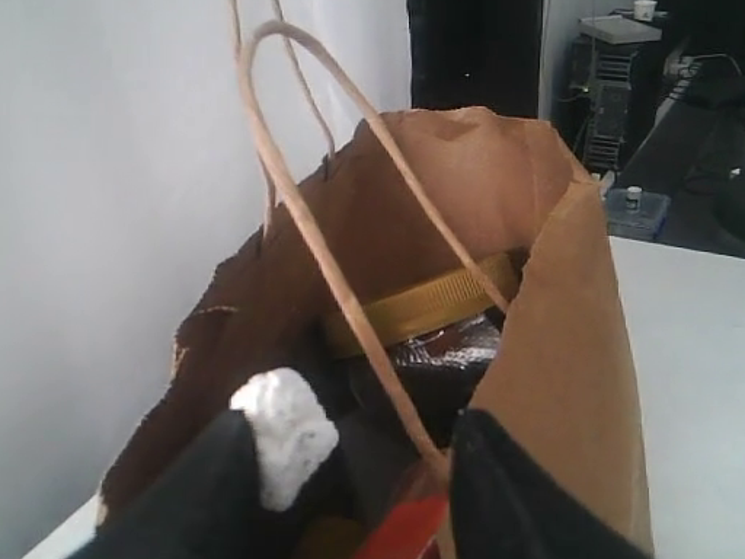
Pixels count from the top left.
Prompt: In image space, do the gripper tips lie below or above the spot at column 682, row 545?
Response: In the picture, the gripper tips are above the spot at column 682, row 545.

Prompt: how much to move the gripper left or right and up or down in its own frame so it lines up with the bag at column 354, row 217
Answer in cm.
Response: Aligning the claw with the bag at column 354, row 217 in the end effector's frame takes 0.3 centimetres to the right and 2.3 centimetres down.

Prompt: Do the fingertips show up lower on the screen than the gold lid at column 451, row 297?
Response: Yes.

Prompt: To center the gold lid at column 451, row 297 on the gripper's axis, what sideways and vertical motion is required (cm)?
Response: The gripper should go 4.2 centimetres to the right and 4.3 centimetres down.

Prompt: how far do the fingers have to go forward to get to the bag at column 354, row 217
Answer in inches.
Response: About 8.8 inches along the axis.

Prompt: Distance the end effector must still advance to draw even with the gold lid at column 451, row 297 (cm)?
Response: 17.2 centimetres or so.

